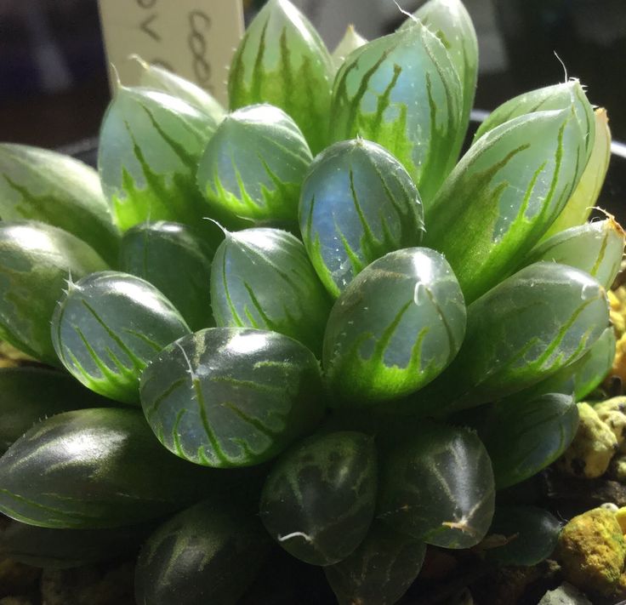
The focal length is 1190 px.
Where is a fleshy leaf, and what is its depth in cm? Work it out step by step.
Position in the image: (520, 337)
Opposite edges: (420, 412), (595, 281)
Size in the image = √((595 - 420)² + (412 - 281)²) = 219 px
Real size ≈ 1.9 cm
Depth = focal length · real size / size in the image = 1190 · 1.9 / 219 = 10.3 cm
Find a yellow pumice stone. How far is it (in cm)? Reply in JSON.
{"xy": [589, 446], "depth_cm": 11.7}
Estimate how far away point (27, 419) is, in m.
0.111
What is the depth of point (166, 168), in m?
0.118
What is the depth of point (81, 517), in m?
0.102
